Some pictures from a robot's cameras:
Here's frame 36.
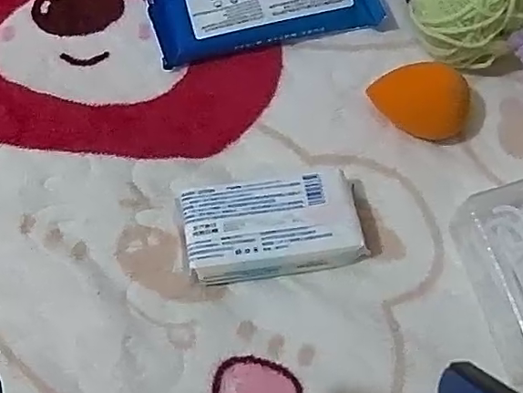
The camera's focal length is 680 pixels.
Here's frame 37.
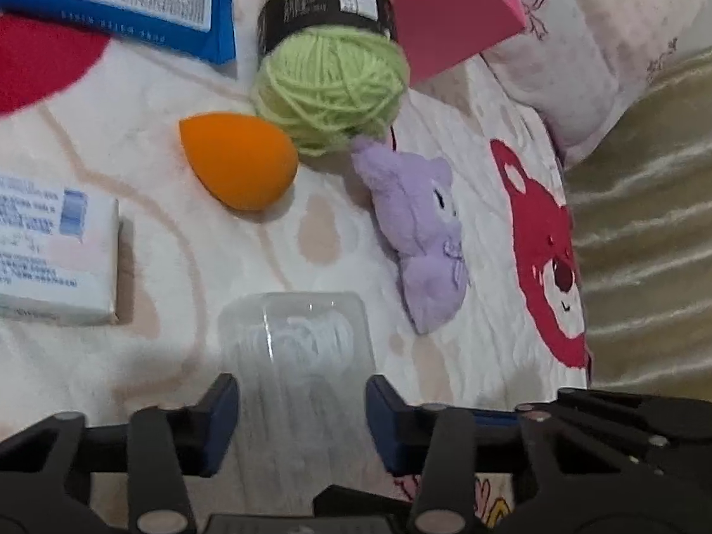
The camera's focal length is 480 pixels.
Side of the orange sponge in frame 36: right.
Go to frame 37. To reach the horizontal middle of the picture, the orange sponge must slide right.
